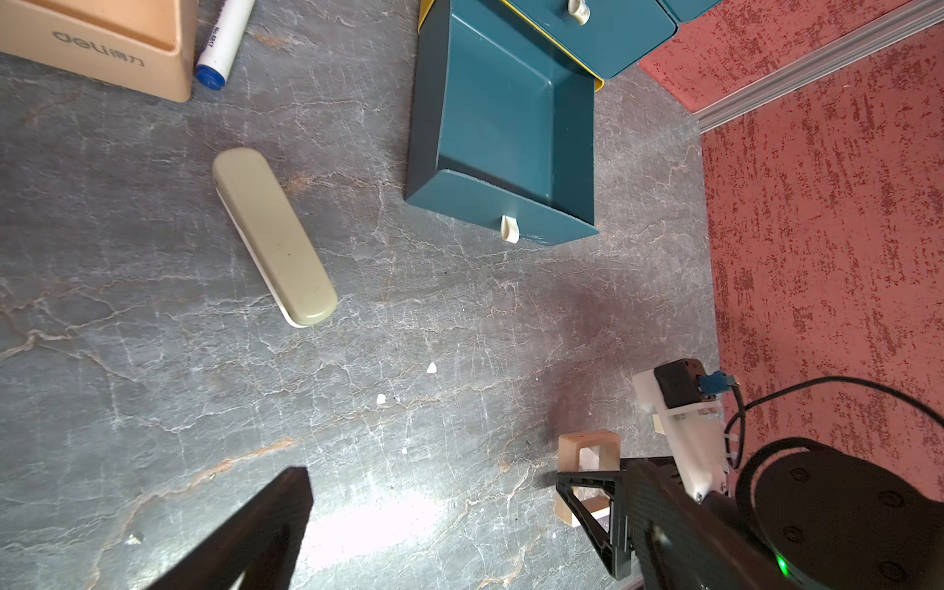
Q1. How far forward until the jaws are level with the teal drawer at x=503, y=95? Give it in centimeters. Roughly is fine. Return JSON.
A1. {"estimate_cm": 35}

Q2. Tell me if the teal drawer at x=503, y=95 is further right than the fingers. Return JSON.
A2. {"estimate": true}

